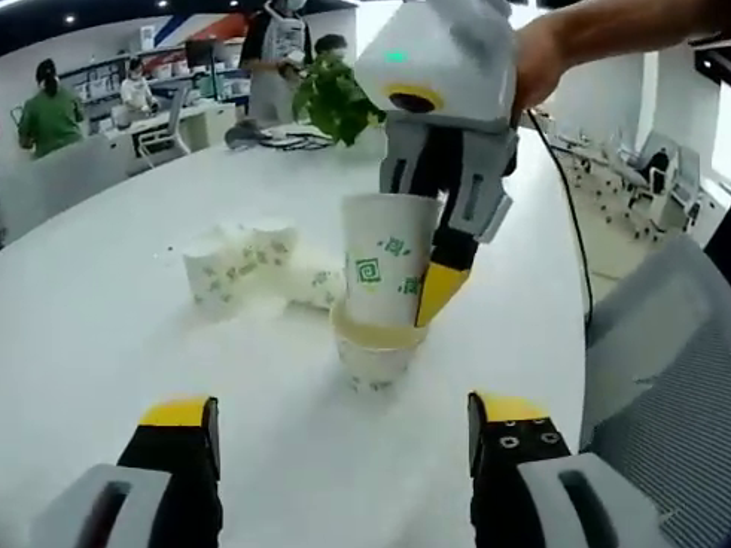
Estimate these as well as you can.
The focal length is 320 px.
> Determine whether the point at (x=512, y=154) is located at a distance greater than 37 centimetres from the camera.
no
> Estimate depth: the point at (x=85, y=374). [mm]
It's about 240 millimetres away.
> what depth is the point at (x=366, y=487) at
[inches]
I'd say 8.0 inches.
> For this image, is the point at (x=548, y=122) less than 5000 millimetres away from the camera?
yes
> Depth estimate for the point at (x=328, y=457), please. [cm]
I'd estimate 22.1 centimetres.
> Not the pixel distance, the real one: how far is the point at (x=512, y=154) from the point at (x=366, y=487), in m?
About 0.247 metres, straight-line.
